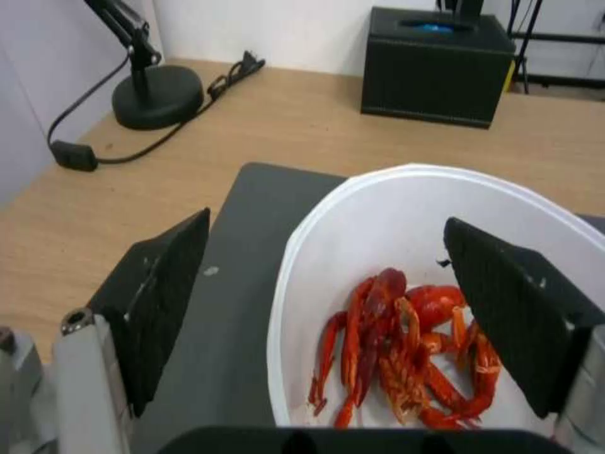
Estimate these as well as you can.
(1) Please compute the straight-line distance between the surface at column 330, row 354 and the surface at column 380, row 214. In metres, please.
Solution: 0.095 m
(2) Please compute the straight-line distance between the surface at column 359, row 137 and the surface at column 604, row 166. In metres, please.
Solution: 0.329 m
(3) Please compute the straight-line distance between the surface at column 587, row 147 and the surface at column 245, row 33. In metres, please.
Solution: 0.593 m
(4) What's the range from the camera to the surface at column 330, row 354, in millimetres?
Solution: 248 mm
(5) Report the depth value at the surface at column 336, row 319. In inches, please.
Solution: 10.2 in
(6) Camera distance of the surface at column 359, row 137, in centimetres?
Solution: 46.5 cm
